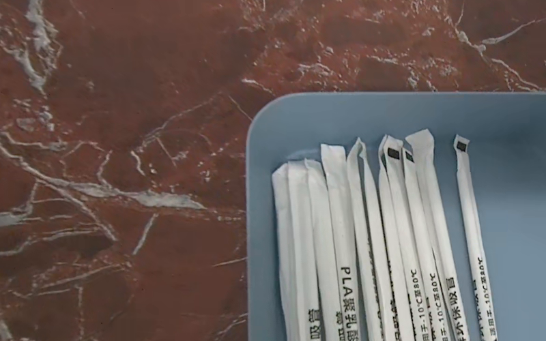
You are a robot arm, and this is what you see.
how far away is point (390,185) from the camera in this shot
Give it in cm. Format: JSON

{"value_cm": 24.8}

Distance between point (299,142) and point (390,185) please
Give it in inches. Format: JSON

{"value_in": 2.1}

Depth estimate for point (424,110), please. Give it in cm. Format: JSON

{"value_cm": 23.9}

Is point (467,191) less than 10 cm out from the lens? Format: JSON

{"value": false}

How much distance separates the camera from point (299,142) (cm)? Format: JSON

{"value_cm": 25.5}

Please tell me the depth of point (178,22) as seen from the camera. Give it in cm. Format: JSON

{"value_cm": 31.2}

